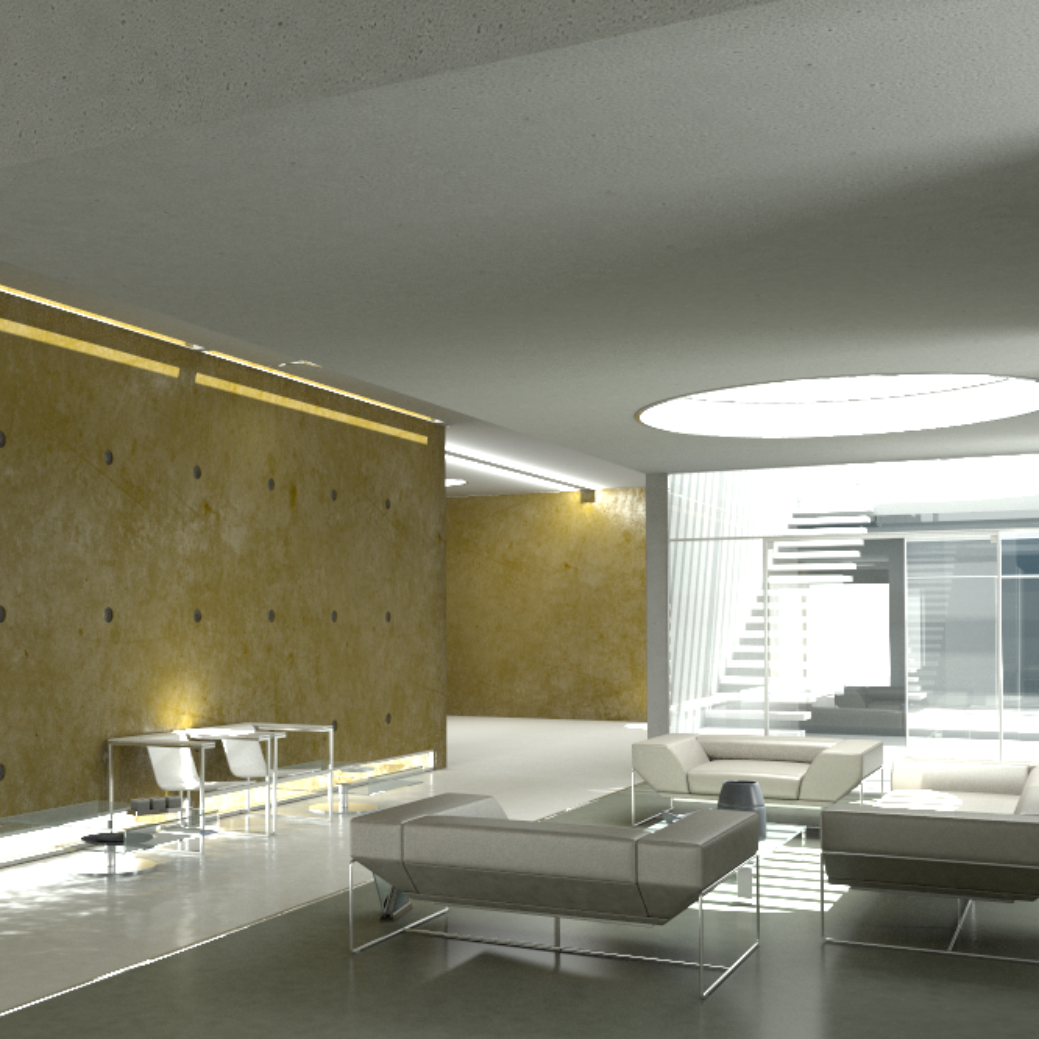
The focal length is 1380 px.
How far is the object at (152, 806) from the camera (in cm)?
799.5
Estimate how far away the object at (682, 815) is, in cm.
789.3
